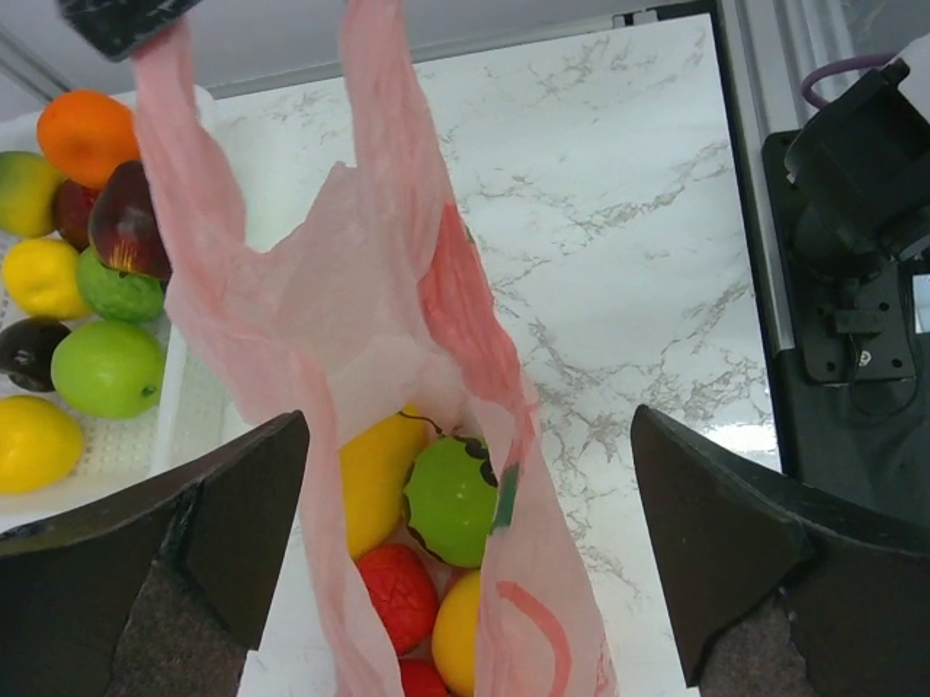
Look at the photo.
If you sort the yellow lemon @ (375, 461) and the green apple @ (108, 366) by negative x ascending, which is at index 0, the yellow lemon or the green apple?
[A] the yellow lemon [B] the green apple
Answer: [A]
If the robot collected items in top-down order as shown in the photo, which of the yellow lemon or the smaller orange fruit @ (85, 134) would be collected earlier?
[A] the smaller orange fruit [B] the yellow lemon
Answer: [A]
